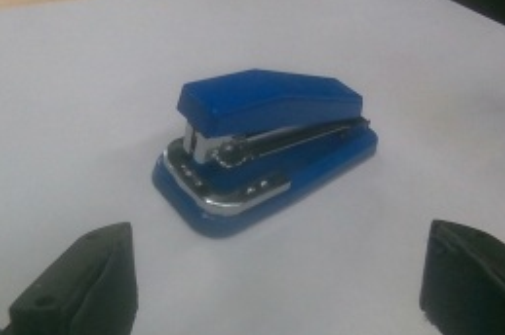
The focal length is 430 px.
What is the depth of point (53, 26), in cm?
29.9
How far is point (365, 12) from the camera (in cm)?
42.0
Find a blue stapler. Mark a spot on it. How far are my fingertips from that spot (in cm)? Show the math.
Where the fingertips would meet: at (274, 250), depth ~ 11.4 cm
Blue stapler: at (279, 133), depth ~ 21.0 cm
Ahead = object depth - fingertip depth = 21.0 - 11.4 = 9.6 cm
Right of the fingertips ~ 1.1 cm
Down from the fingertips ~ -5.2 cm
Straight-line distance = sqrt(ahead**2 + right**2 + down**2) = sqrt(9.6**2 + 1.1**2 + (-5.2)**2) = 11.0 cm
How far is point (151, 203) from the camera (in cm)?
20.4
